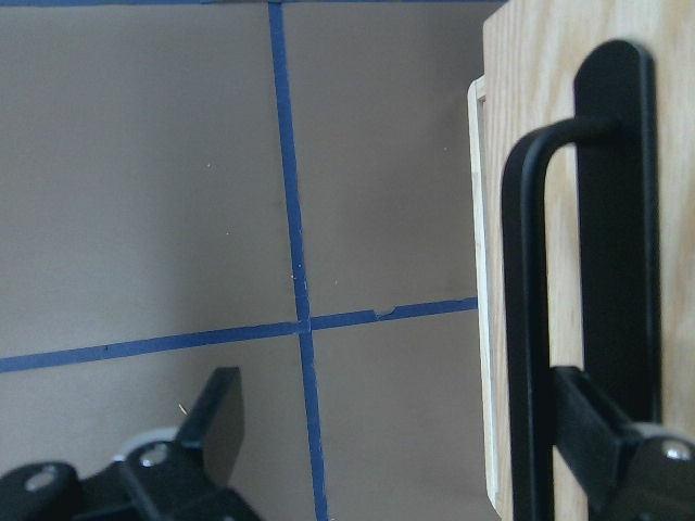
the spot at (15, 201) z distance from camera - 0.33 m
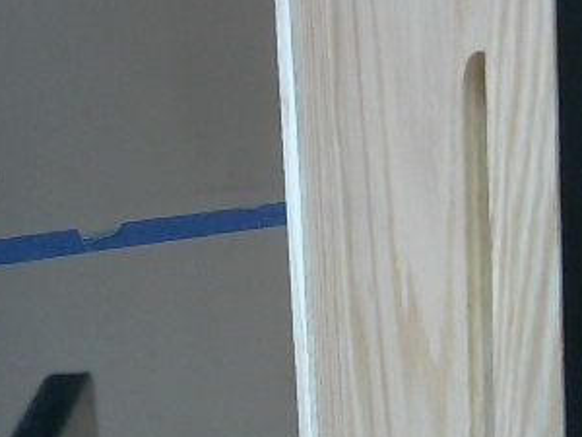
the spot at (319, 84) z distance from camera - 0.33 m
